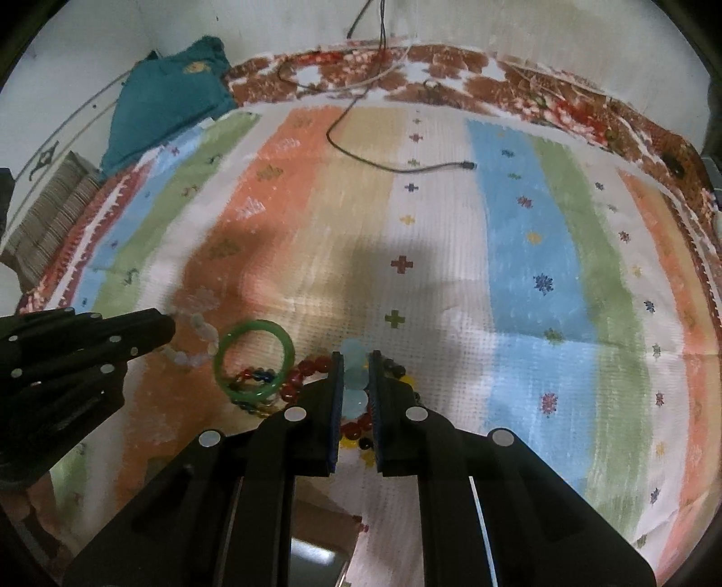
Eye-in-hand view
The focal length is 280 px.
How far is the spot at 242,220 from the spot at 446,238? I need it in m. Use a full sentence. Measured in 3D, the distance from the spot at 242,220 to the spot at 446,238 is 0.229 m.
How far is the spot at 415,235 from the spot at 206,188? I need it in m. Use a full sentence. Measured in 3D, the distance from the spot at 415,235 to the spot at 206,188 is 0.303 m.
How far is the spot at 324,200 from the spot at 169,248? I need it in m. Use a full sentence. Measured in 3D, the distance from the spot at 324,200 to the spot at 169,248 is 0.204 m.
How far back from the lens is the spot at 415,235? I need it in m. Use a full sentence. The estimated depth of the spot at 415,235 from the camera is 0.264 m.
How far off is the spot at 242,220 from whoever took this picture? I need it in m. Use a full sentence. From the viewpoint of this photo, the spot at 242,220 is 0.297 m away.
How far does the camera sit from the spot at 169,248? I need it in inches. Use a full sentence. The spot at 169,248 has a depth from the camera of 11.2 in.
